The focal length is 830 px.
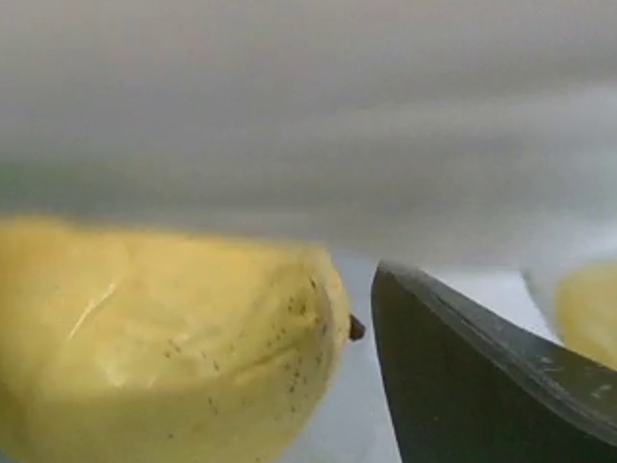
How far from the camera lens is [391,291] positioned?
0.465 ft

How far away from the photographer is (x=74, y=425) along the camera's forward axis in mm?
118

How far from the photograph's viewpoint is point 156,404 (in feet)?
0.394

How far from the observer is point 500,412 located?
0.099 metres

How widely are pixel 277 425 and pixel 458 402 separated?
32 millimetres

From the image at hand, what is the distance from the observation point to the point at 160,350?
0.397 ft

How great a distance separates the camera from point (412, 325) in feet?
0.428

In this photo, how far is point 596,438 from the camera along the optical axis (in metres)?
0.080

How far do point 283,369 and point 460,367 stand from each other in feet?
0.097

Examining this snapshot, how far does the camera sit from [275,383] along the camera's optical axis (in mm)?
129

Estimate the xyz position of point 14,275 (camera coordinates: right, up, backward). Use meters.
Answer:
(-0.044, -0.007, -0.120)

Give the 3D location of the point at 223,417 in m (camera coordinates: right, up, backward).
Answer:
(-0.013, -0.028, -0.125)

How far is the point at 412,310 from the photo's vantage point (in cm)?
13.1

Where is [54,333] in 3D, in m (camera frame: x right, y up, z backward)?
(-0.037, -0.015, -0.118)

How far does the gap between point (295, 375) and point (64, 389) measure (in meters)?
0.036
